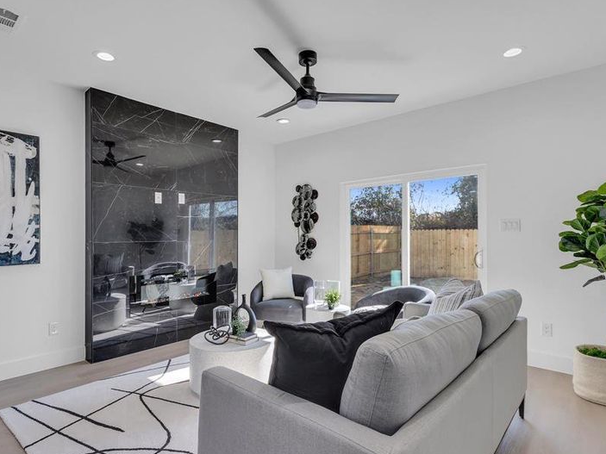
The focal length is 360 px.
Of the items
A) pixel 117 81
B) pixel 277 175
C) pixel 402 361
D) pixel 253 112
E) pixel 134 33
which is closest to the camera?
pixel 402 361

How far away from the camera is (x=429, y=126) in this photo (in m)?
4.14

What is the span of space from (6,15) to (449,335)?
3.21 m

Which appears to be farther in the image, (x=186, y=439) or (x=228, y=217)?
(x=228, y=217)

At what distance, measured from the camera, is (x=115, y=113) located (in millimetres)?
3587

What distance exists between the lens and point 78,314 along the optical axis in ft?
11.2

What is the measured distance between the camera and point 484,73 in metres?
3.31

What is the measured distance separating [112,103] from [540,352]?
187 inches

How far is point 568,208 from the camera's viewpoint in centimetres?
332

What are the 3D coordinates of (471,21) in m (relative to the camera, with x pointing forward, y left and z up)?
(2.52, -1.13, 1.38)

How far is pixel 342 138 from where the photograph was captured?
4.92 m

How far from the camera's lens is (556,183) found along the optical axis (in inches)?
133

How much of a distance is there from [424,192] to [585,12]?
2101 millimetres

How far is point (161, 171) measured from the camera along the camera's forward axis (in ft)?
13.1

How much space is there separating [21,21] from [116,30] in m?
0.60

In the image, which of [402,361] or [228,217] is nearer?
[402,361]

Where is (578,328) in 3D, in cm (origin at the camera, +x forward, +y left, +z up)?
(323, -238, -89)

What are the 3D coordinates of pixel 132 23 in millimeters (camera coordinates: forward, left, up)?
(2413, 1158, 1373)

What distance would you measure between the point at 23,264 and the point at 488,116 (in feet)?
15.1

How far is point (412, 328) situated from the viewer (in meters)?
1.27

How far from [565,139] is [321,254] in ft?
9.64

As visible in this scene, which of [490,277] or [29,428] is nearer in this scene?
[29,428]

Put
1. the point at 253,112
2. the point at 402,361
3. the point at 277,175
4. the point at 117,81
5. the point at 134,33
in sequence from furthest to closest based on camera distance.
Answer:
1. the point at 277,175
2. the point at 253,112
3. the point at 117,81
4. the point at 134,33
5. the point at 402,361
